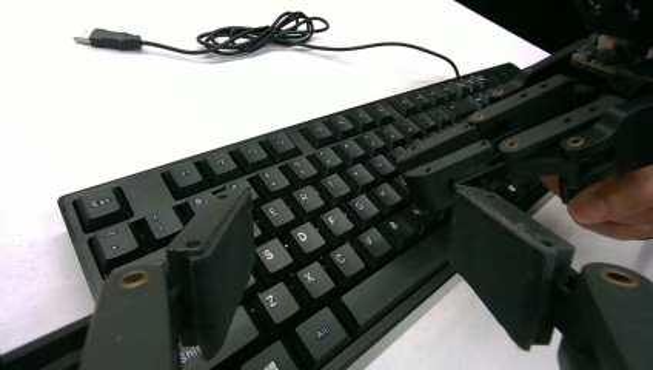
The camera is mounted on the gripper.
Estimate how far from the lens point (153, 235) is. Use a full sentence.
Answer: The camera sees point (153, 235) at a depth of 14 centimetres.
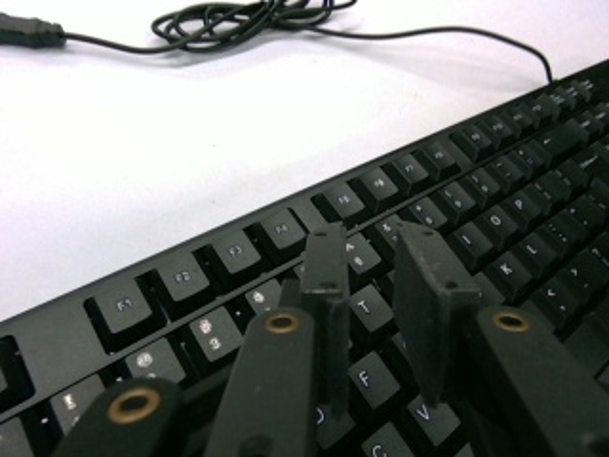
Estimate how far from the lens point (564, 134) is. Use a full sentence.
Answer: The camera sees point (564, 134) at a depth of 21 centimetres.
